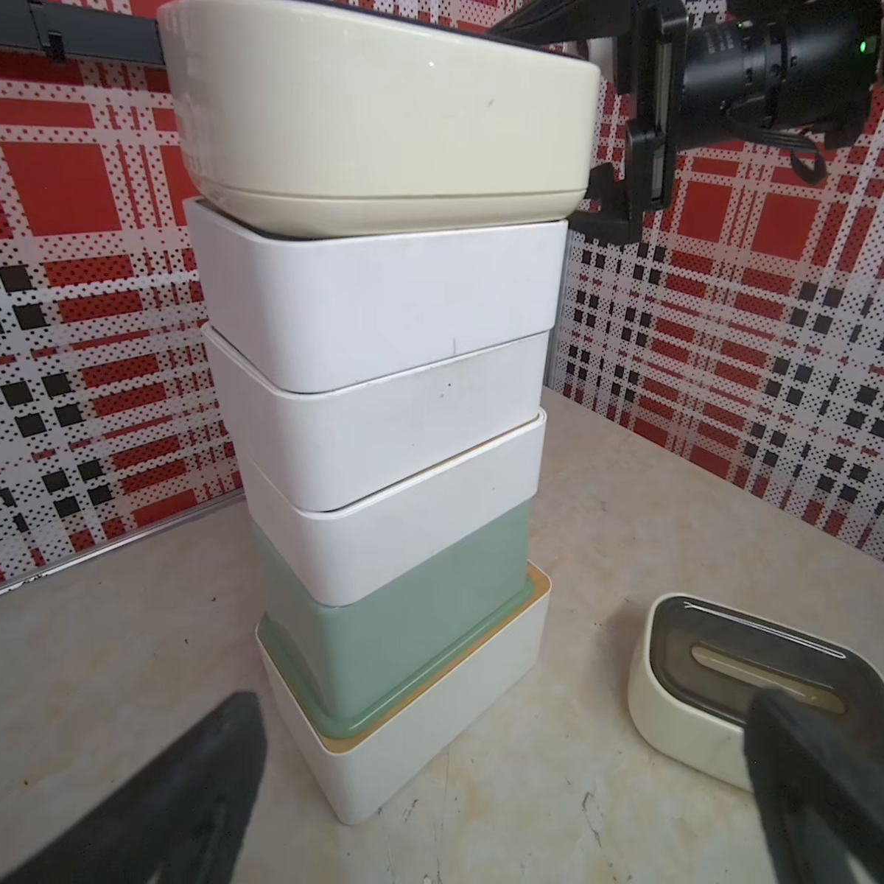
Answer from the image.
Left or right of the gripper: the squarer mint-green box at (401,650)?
left
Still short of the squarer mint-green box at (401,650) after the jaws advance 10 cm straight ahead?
yes
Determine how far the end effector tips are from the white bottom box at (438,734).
0.34 m
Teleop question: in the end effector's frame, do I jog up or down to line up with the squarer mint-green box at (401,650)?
down
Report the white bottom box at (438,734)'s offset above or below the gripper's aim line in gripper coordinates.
0.28 m down
